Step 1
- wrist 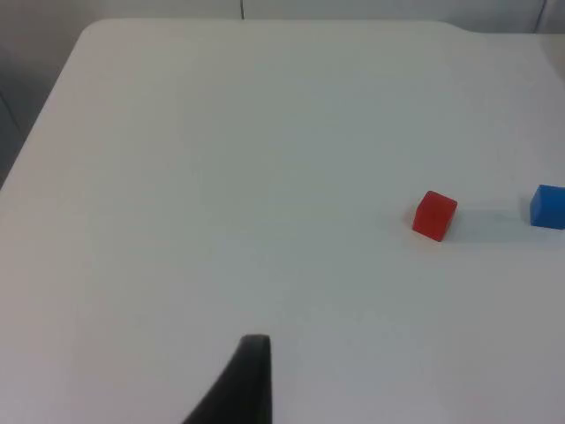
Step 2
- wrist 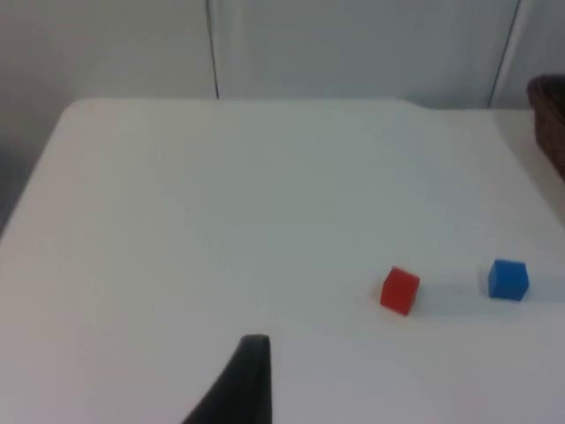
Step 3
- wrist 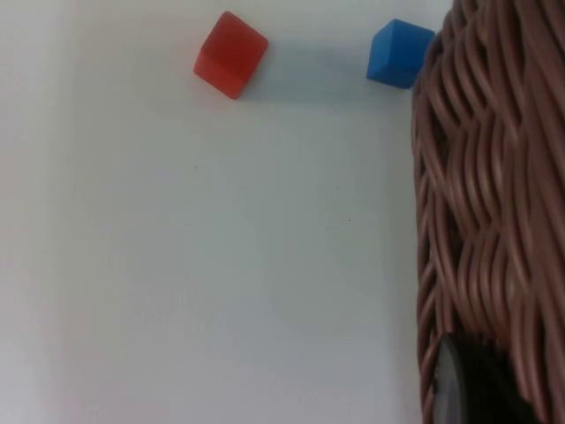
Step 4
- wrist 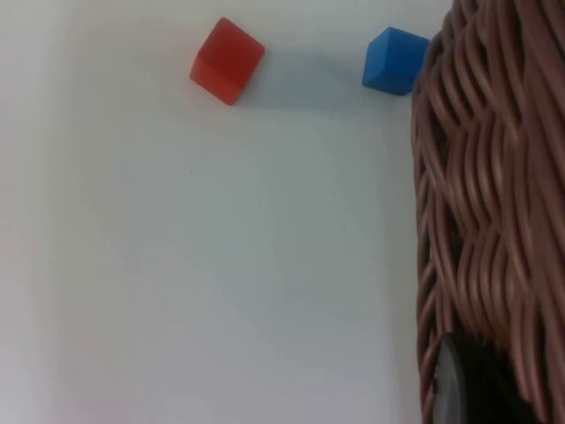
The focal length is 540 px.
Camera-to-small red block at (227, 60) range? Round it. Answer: 29 cm.
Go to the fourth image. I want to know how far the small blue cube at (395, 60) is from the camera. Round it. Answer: 33 cm.
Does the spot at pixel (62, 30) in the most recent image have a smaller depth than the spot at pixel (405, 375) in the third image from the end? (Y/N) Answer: Y.
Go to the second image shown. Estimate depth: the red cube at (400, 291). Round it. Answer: 51 cm.
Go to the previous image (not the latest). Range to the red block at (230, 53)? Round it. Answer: 29 cm.
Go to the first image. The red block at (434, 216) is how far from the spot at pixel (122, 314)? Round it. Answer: 28 cm.
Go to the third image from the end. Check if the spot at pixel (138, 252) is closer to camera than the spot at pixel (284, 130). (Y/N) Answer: Y.
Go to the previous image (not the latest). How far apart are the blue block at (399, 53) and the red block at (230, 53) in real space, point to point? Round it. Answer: 10 cm.
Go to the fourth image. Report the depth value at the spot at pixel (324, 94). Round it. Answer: 34 cm.
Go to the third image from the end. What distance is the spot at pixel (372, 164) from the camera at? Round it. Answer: 70 cm.
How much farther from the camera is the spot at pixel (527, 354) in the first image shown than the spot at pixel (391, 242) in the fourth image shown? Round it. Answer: 8 cm.
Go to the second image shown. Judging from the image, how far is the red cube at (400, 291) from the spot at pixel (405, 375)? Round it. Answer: 8 cm.
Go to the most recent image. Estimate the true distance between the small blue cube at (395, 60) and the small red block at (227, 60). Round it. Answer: 10 cm.
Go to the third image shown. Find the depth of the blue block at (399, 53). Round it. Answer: 33 cm.
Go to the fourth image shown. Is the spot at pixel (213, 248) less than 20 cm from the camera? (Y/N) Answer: N.
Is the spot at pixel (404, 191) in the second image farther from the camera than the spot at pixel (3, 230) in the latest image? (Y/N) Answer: Y.
